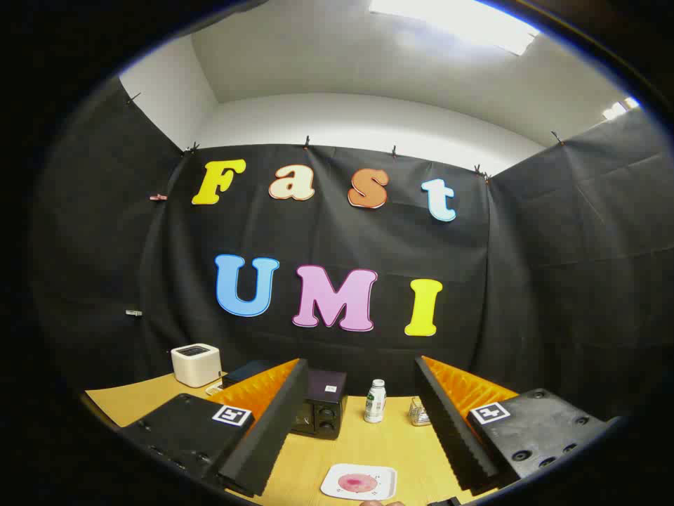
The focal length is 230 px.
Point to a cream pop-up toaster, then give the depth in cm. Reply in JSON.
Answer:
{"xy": [196, 364], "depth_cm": 62.9}

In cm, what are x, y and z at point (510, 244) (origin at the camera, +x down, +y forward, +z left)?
(-6.0, 95.3, -90.0)

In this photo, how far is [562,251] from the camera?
62.4 centimetres

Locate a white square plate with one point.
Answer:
[359,482]

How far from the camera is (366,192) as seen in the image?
3.775 feet

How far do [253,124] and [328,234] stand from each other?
1346 mm

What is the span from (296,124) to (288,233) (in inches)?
43.20

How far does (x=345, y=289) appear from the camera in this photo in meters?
1.01

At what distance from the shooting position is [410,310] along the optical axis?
3.239ft

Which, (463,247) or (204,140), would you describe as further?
(204,140)

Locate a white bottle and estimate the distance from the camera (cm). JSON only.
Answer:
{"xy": [375, 401], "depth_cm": 55.4}

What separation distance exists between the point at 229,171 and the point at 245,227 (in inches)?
18.01

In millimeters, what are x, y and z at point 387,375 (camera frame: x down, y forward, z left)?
(645, 896, -214)

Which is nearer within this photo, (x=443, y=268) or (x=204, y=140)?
(x=443, y=268)

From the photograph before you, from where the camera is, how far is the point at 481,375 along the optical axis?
32.26 inches

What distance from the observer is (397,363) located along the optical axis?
0.91 meters

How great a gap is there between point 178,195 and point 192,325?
0.87m

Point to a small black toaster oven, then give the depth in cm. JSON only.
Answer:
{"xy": [321, 405], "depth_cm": 43.9}

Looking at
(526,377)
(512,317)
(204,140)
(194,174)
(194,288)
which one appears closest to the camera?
(526,377)

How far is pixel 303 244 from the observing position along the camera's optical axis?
41.83 inches

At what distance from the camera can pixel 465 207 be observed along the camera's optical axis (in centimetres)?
115.1

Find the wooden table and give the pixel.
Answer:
(359, 450)

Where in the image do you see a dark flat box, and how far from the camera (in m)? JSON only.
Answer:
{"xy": [246, 372], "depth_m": 0.575}
